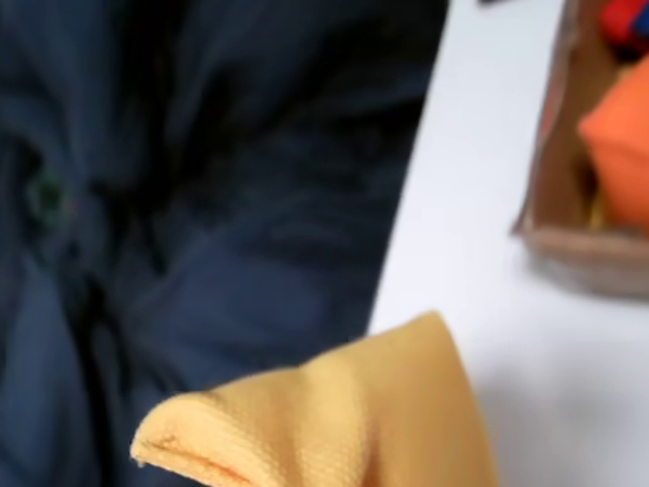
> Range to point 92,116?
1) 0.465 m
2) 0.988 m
1
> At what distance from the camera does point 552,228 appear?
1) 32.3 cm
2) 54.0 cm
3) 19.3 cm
3
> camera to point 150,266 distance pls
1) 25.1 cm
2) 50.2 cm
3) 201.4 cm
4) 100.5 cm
2
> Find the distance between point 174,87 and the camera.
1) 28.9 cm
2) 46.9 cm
2
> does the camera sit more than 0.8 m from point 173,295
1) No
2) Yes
1
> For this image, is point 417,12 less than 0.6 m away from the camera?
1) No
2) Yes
2
